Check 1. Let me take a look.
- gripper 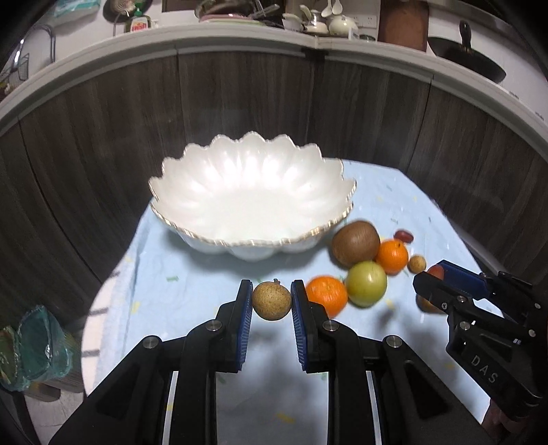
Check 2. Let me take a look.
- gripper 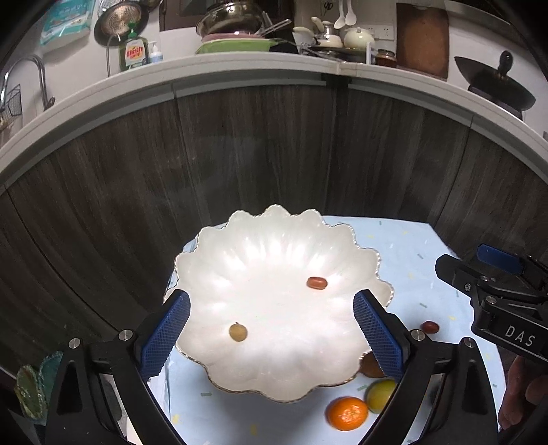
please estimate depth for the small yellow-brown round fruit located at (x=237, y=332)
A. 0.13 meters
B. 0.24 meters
B
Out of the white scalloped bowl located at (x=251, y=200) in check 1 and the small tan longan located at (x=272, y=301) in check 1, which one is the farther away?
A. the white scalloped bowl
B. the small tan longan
A
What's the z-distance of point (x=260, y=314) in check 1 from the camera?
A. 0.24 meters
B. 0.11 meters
B
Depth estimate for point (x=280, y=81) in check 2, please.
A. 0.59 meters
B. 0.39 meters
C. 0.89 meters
B
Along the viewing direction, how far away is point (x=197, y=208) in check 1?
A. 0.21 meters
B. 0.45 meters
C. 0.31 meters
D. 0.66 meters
C
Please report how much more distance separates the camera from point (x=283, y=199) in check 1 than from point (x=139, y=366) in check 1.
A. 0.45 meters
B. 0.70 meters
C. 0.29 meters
C
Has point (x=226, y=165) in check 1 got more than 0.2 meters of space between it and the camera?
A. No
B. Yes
B
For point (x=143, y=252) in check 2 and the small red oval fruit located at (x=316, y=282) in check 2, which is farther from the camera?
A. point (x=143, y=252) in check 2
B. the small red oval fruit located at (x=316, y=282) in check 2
A
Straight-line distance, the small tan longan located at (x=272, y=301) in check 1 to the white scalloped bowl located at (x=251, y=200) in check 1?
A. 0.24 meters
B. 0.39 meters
A
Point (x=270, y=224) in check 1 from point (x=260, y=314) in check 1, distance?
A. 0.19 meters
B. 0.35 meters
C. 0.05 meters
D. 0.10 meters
A
